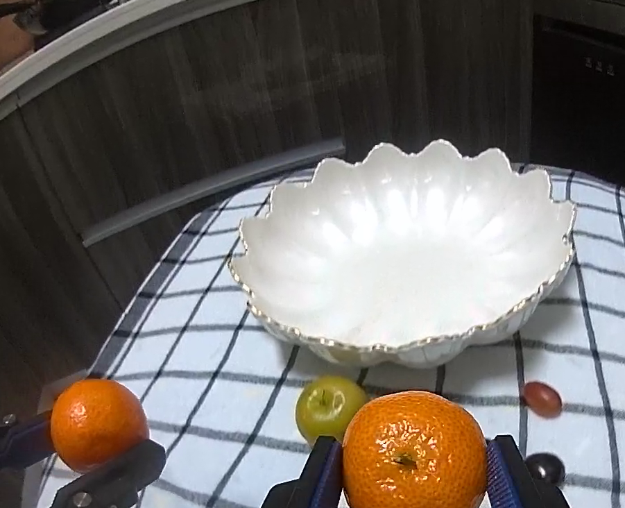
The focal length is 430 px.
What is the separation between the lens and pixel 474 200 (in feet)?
1.33

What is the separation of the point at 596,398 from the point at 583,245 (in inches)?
7.00

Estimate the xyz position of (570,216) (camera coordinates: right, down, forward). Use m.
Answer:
(0.195, -0.036, 0.287)

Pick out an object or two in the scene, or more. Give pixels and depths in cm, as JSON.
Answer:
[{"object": "green apple", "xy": [324, 404], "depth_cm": 24.2}, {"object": "white scalloped bowl", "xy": [284, 241], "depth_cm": 41.0}]

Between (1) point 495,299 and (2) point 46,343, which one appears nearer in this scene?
(1) point 495,299

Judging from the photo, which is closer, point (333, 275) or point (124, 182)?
point (333, 275)

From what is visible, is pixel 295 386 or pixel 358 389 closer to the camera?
pixel 358 389

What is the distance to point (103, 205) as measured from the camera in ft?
2.65

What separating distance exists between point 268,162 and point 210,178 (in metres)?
0.12

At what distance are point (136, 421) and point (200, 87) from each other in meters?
0.70

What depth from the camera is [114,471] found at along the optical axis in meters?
0.13

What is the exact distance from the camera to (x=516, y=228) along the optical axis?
0.36 metres

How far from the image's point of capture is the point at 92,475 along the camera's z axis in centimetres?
12.2

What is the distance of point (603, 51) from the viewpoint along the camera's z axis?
511mm

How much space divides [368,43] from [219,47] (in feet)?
0.87

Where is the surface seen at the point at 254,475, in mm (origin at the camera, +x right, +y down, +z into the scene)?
(-44, 143, 255)

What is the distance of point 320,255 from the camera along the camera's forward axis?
16.48 inches

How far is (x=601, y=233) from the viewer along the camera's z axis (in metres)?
0.35
